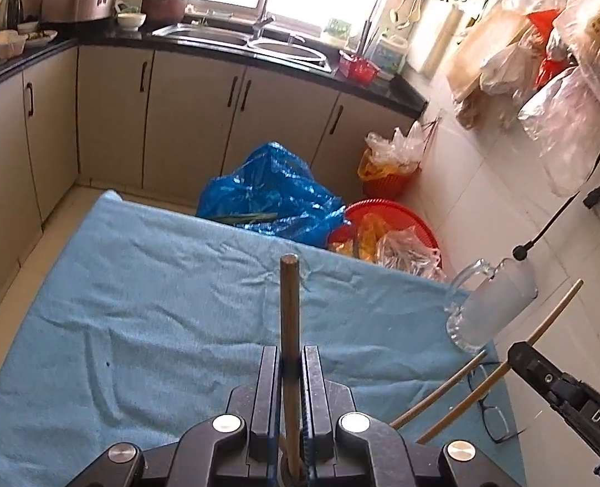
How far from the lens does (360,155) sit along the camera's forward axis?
1402 mm

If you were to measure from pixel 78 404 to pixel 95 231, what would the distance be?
0.822 ft

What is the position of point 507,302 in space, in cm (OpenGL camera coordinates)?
(30.4, -8.2, -42.7)

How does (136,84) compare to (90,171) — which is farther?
(90,171)

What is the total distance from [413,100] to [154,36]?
109.2 centimetres

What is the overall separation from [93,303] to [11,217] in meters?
0.990

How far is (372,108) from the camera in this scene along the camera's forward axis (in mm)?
1257

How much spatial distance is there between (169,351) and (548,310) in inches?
26.50

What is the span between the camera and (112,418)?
0.266m

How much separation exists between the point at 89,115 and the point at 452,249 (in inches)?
59.64

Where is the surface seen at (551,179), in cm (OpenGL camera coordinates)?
(48.3, 13.2, -51.7)

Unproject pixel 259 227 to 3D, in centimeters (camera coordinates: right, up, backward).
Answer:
(-8.4, 3.4, -70.1)

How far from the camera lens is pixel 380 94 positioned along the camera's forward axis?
1226mm

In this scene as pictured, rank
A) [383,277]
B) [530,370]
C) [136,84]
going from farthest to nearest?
[136,84], [383,277], [530,370]

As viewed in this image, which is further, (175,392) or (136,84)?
(136,84)

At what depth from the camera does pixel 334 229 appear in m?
0.742

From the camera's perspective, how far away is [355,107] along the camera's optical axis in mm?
1257

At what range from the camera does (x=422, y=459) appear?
0.216 ft

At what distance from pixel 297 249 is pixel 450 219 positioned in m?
0.637

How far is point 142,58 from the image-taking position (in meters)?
1.082

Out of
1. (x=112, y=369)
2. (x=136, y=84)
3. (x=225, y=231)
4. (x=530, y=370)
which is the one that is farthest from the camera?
(x=136, y=84)

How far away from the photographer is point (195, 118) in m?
1.277

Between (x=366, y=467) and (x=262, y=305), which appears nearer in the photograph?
(x=366, y=467)
